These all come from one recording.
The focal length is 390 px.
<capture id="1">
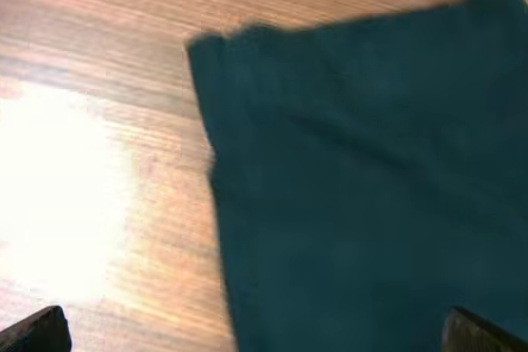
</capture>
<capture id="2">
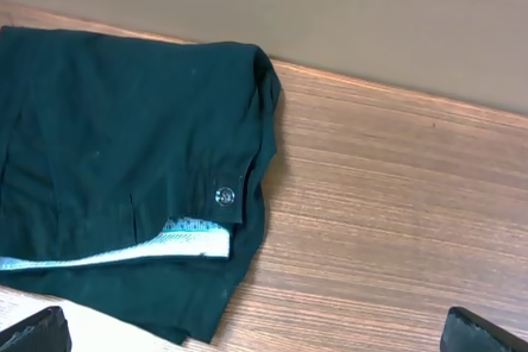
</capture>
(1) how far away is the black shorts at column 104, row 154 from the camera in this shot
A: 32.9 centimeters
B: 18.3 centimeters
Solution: A
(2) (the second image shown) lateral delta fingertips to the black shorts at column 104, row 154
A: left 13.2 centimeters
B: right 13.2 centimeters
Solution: A
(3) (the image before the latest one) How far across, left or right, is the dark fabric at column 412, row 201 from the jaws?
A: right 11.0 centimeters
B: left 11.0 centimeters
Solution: A
